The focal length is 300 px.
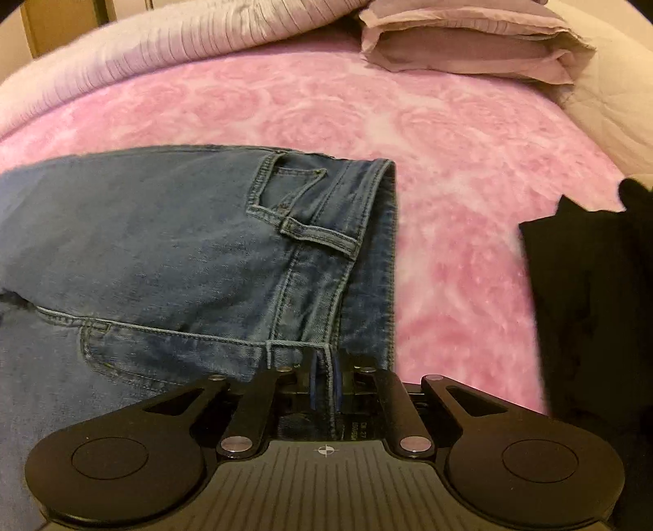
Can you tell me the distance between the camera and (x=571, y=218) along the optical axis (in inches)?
8.44

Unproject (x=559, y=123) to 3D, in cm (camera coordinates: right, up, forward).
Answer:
(40.1, 26.9, 35.8)

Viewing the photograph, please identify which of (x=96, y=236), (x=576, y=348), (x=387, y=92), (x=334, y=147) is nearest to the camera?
(x=576, y=348)

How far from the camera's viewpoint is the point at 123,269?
175mm

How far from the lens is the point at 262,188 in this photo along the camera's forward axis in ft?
0.733

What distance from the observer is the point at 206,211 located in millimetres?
209

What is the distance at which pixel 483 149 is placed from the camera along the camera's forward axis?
0.293 m

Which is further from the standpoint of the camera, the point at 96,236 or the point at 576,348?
the point at 96,236

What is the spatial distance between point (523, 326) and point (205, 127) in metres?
0.370

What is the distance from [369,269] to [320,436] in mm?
105

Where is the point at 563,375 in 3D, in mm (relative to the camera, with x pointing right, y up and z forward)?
(147, -59, 140)

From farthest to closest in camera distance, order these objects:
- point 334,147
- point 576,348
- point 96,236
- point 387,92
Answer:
point 387,92 > point 334,147 > point 96,236 > point 576,348

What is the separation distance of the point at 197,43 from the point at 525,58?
0.619m

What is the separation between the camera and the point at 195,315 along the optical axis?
0.161m

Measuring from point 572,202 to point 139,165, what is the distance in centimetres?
45.7

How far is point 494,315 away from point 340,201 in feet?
0.430

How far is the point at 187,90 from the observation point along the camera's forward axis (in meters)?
0.371

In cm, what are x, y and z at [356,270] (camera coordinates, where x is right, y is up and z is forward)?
(1.8, 0.6, 18.6)

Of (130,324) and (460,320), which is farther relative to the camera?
(460,320)

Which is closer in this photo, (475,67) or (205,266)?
(205,266)

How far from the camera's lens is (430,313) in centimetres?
18.5

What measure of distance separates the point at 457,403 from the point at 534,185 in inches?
11.92

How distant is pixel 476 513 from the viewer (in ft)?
0.116
